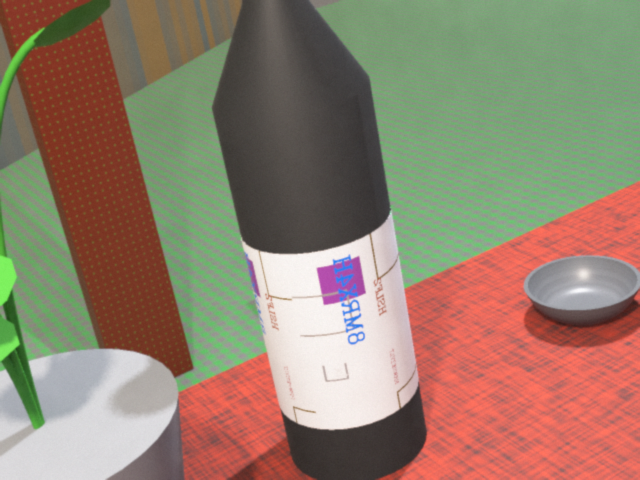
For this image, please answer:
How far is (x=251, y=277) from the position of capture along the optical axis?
61.2 cm

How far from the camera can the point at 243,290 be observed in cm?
267.8

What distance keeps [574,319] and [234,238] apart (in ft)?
7.514

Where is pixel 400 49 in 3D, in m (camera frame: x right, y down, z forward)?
(0.340, -0.805, 4.492)

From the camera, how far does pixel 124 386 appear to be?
53.9cm

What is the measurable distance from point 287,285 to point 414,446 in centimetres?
14.0

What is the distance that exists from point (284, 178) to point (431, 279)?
1.071 feet

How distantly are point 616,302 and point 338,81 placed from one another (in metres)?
0.288

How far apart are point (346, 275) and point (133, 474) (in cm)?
16.6

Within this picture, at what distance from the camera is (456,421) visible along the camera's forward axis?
67.6 cm

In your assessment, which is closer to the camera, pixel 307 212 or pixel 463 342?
pixel 307 212

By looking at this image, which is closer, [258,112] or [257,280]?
[258,112]

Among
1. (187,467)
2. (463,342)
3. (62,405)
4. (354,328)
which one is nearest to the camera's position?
(62,405)

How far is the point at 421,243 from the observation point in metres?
2.743

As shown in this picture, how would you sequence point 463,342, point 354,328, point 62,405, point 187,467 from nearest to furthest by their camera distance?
1. point 62,405
2. point 354,328
3. point 187,467
4. point 463,342

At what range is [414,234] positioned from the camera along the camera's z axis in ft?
9.185

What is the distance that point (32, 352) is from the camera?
8.445ft

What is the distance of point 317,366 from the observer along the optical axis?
1.984 feet

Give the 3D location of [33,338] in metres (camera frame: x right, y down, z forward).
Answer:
(-0.712, 0.245, 2.641)

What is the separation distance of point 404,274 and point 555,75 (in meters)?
1.518

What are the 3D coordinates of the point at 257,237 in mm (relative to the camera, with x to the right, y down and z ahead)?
(-34, -1, 583)

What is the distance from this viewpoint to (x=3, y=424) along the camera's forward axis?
527mm

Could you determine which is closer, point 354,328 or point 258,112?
point 258,112
